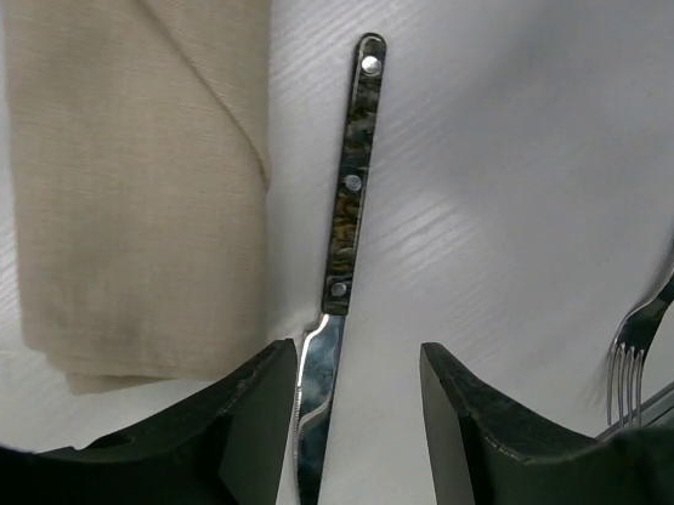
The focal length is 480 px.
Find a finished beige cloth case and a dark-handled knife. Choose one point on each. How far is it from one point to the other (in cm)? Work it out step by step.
Finished beige cloth case: at (137, 96), depth ≈ 16.5 cm
Dark-handled knife: at (318, 364), depth ≈ 22.4 cm
Difference across the image ≈ 11.7 cm
Depth difference = 22.4 - 16.5 = 5.9 cm
Distance = √(difference across the image² + depth difference²) = √(11.7² + 5.9²) = 13.1 cm
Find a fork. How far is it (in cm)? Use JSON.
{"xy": [632, 342], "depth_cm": 25.9}
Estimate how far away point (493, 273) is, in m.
0.232
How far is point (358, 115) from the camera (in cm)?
19.5
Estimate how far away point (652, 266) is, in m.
0.251
